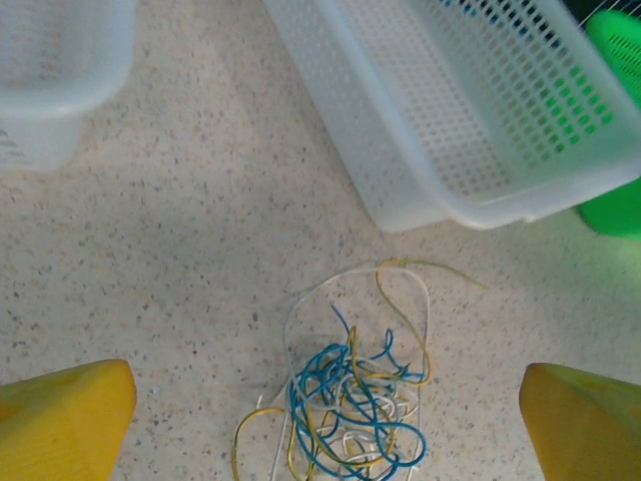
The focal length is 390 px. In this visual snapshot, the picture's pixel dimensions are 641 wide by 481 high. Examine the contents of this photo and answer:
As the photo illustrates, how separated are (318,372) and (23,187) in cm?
20.5

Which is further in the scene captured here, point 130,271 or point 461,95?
point 461,95

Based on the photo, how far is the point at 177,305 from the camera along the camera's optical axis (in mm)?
230

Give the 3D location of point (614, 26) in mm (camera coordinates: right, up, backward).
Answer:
(320, 232, -421)

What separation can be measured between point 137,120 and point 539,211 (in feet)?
0.87

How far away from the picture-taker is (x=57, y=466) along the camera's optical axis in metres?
0.07

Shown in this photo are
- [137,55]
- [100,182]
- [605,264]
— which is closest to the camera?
[100,182]

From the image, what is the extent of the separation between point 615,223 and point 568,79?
157 mm

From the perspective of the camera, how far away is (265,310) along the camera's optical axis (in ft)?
0.82

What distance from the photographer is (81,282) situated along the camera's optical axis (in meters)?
0.22

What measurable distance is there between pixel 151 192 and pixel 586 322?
1.261 ft

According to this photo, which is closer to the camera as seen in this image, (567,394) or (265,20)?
(567,394)

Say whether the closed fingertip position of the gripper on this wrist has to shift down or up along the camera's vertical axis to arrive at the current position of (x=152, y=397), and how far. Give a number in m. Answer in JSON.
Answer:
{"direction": "down", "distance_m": 0.050}

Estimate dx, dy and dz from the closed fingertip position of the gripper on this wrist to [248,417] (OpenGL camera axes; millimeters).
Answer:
(-41, -65, -124)

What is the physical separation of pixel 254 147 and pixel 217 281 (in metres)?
0.11

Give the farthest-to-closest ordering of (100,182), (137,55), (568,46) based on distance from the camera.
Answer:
1. (568,46)
2. (137,55)
3. (100,182)

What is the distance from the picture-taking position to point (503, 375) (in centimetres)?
29.8

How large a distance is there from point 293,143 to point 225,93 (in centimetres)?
6.6

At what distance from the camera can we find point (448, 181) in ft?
1.15

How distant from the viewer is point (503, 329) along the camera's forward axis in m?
0.32

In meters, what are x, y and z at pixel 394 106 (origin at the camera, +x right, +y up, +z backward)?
(0.040, 0.073, -0.213)

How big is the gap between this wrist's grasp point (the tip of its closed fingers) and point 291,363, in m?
0.16

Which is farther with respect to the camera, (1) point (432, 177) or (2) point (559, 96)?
(2) point (559, 96)

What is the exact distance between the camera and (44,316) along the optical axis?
203 millimetres

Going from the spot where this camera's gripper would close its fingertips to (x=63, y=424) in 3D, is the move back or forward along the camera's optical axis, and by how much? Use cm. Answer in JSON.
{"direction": "back", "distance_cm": 2.3}

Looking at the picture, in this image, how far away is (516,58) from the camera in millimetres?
367

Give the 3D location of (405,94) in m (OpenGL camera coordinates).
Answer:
(0.081, 0.139, -0.373)
